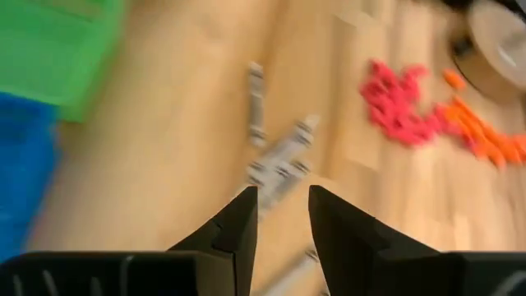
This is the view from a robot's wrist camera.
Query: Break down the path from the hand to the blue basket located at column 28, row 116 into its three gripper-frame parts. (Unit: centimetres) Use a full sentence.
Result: Along the gripper's own axes, the blue basket located at column 28, row 116 is offset from the fingertips by 14.0 cm to the left, 2.2 cm up and 4.7 cm forward.
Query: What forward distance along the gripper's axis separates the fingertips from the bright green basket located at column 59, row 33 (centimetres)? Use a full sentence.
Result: The gripper's remaining advance to be level with the bright green basket located at column 59, row 33 is 13.3 cm.
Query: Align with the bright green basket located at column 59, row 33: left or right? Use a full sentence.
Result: Aligning the TCP with the bright green basket located at column 59, row 33 requires a shift to the left.
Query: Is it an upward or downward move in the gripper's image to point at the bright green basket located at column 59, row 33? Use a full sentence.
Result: In image space, the end effector points at the bright green basket located at column 59, row 33 after moving up.
